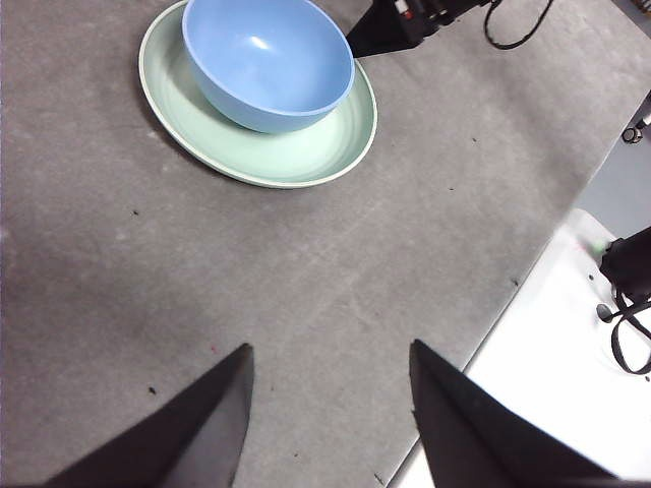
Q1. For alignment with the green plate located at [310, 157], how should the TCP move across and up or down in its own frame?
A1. left by 2.0 centimeters / up by 0.2 centimeters

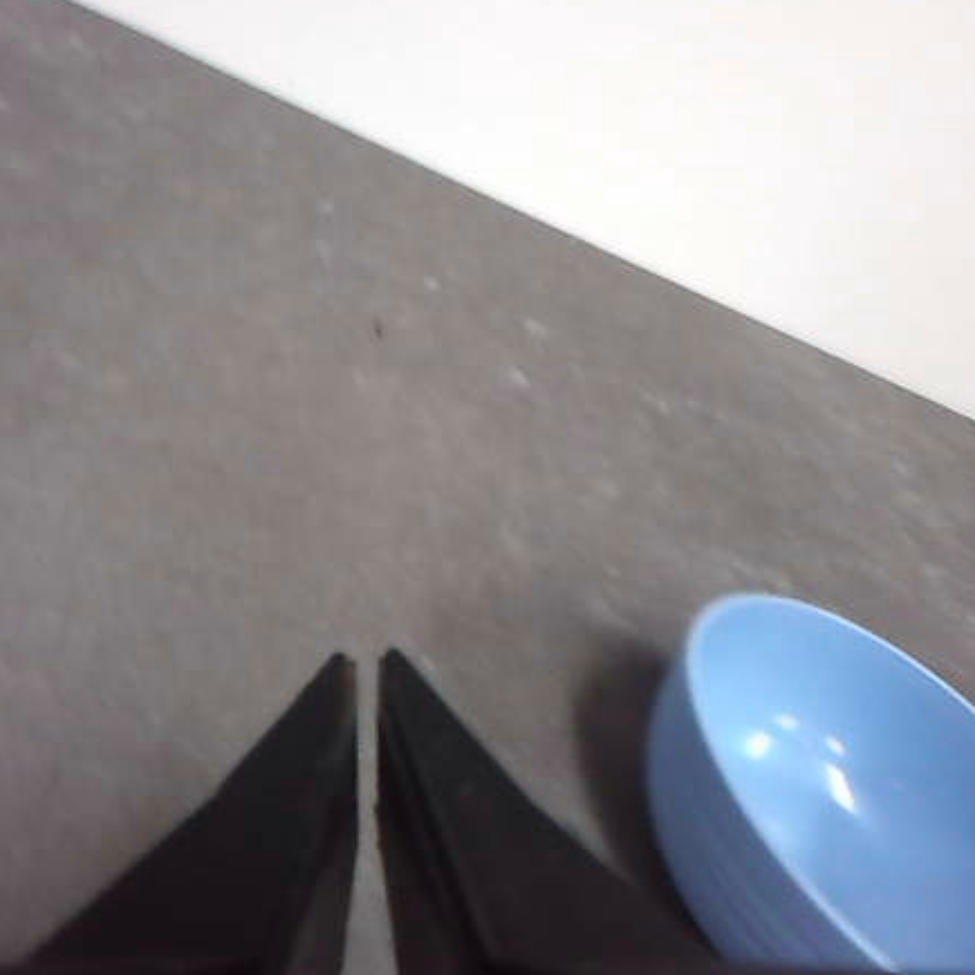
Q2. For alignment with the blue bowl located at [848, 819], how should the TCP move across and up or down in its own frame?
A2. right by 14.7 centimeters / down by 15.0 centimeters

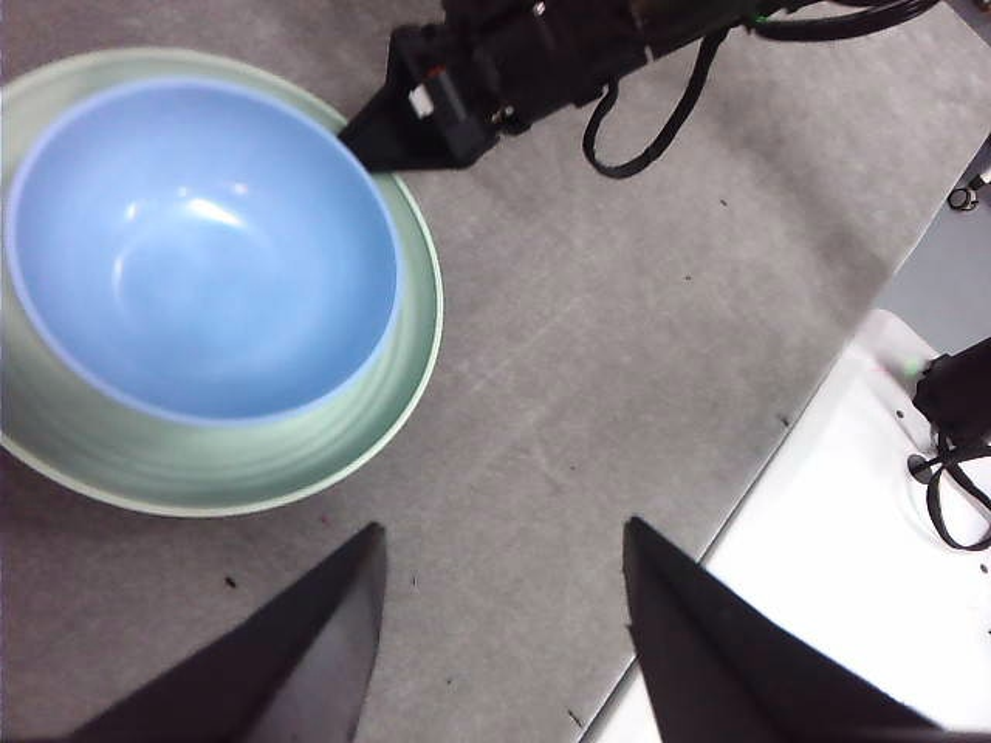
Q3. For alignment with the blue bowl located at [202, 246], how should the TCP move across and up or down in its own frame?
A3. left by 12.8 centimeters / up by 1.7 centimeters

